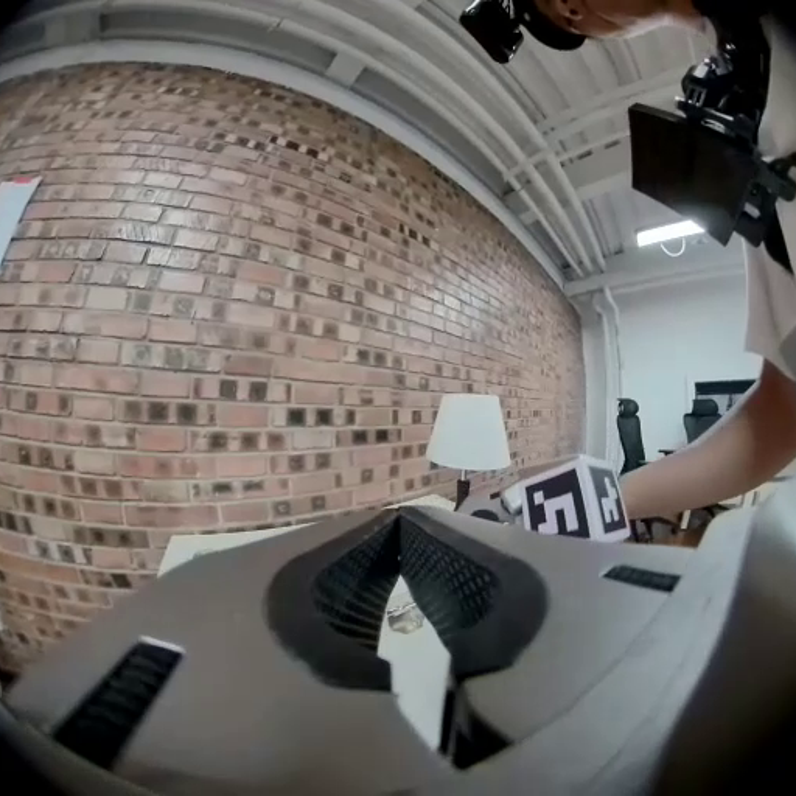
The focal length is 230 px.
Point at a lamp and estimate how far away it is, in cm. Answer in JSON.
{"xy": [470, 429], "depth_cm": 51.6}
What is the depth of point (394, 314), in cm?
74.9
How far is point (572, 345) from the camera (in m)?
2.015
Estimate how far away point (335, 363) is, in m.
0.631
